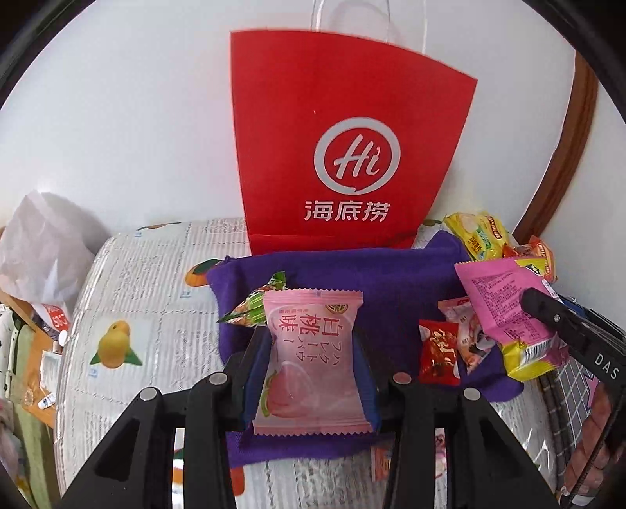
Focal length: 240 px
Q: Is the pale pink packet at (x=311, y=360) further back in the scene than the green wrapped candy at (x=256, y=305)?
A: No.
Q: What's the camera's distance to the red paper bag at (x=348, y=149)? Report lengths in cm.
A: 19.5cm.
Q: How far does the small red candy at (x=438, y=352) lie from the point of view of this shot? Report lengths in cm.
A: 22.4cm.
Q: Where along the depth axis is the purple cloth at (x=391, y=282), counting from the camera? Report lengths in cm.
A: 30.1cm.
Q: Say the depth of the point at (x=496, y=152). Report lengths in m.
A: 0.317m.
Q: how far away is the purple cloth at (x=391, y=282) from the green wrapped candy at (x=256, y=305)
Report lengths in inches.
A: 7.2in.
